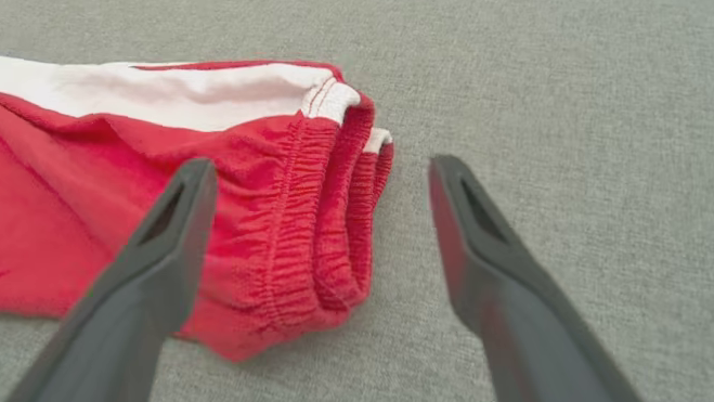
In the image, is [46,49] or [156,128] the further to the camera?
[46,49]

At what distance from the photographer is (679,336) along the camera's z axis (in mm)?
204

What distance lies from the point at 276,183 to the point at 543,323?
0.134 metres

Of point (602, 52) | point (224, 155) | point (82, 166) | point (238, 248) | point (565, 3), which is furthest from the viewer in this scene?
point (565, 3)

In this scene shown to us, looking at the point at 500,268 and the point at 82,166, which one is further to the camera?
the point at 82,166

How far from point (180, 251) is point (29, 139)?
0.216 meters

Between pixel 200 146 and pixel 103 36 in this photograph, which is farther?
pixel 103 36

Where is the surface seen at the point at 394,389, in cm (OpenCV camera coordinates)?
(1.2, 6.5, 19.9)

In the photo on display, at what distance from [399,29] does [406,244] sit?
0.516ft

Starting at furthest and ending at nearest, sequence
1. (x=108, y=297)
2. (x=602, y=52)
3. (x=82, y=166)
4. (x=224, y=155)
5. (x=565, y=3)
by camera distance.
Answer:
(x=565, y=3)
(x=602, y=52)
(x=82, y=166)
(x=224, y=155)
(x=108, y=297)

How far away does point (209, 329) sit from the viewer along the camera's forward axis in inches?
7.22

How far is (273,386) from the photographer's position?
0.203 meters

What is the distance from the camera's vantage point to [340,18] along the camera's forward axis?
34.3 cm

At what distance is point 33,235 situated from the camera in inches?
9.30

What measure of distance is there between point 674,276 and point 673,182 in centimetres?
4.7

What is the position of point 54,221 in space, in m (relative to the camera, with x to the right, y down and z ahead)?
(-0.142, 0.011, 0.240)

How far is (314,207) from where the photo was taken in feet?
0.618

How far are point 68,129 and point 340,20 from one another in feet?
0.593

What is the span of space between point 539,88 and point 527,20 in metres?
0.066

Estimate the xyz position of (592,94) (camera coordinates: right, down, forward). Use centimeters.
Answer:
(11.7, -5.4, 27.7)

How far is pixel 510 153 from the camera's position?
25.7 centimetres

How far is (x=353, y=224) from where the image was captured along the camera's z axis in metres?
0.205

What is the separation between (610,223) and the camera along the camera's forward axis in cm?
23.1
